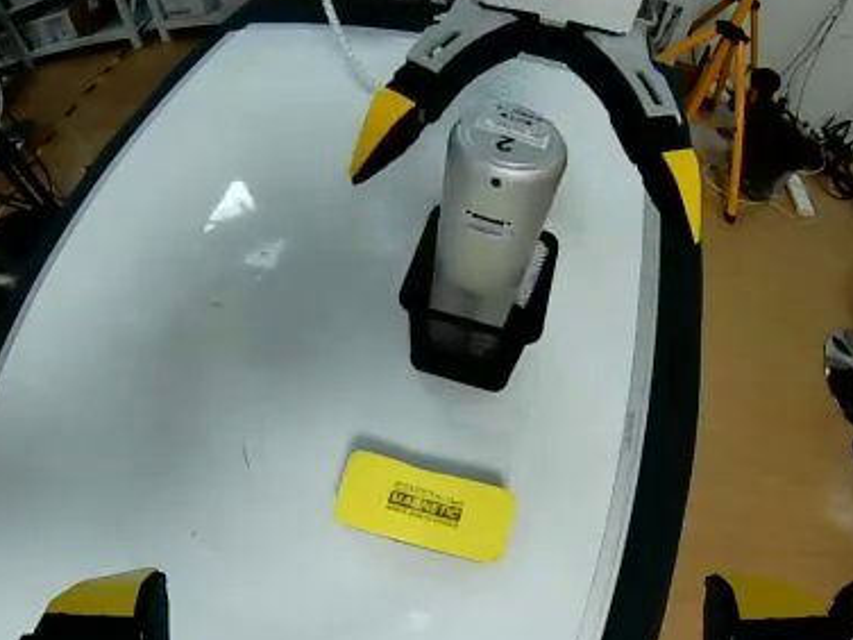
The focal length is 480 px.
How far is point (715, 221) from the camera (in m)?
1.437
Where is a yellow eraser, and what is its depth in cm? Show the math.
Location: (441, 511)
Edges: (340, 484), (509, 530)
Size in the image = √((509 - 340)² + (530 - 484)²) = 175 px
Actual size ≈ 10.8 cm
Depth = focal length · actual size / size in the image = 480 · 10.8 / 175 = 29.6 cm
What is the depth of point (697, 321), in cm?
37.6
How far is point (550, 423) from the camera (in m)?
0.336
